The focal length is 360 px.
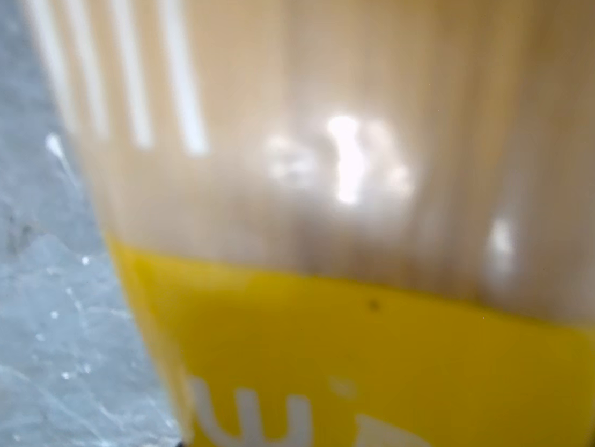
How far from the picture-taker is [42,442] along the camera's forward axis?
12.3 centimetres

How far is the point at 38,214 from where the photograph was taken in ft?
0.269

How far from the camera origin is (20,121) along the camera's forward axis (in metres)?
0.073

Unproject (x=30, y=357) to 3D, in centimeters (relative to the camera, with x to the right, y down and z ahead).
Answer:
(-6.5, 3.1, 10.5)

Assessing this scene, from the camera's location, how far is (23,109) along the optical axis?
0.234ft

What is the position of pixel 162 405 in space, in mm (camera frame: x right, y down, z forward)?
(-34, 45, 105)

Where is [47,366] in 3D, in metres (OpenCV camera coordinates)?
(-0.061, 0.034, 0.105)

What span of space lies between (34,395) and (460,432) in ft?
0.379

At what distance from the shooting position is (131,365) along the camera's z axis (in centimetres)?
10.0

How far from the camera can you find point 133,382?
0.103 meters

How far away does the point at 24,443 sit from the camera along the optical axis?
125mm

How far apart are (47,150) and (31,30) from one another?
0.76 inches

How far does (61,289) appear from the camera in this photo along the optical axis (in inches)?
3.57

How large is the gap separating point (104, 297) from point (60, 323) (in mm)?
16

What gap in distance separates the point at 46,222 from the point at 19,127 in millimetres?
18

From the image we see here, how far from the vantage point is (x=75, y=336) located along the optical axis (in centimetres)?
9.8
